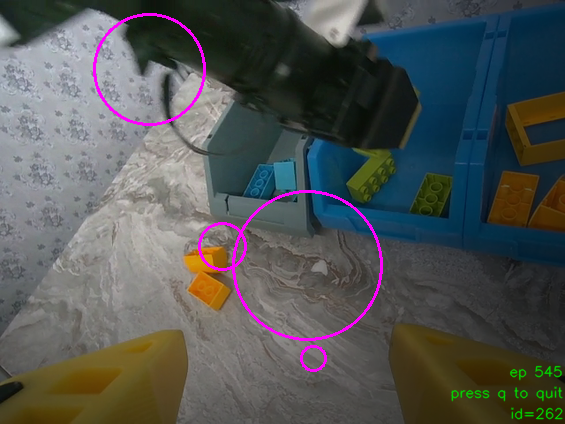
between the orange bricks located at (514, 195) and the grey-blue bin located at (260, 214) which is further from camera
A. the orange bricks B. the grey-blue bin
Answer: B. the grey-blue bin
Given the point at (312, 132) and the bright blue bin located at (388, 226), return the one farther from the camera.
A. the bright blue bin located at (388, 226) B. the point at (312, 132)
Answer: A. the bright blue bin located at (388, 226)
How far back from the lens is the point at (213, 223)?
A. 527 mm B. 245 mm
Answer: A. 527 mm
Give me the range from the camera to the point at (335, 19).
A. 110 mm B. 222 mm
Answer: B. 222 mm
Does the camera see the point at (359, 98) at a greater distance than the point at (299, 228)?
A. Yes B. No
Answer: B. No
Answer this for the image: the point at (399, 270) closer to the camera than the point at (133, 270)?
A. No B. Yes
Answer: B. Yes
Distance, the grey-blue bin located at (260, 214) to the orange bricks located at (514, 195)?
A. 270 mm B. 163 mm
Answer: A. 270 mm
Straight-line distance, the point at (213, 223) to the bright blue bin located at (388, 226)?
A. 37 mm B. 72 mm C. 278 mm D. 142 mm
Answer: C. 278 mm
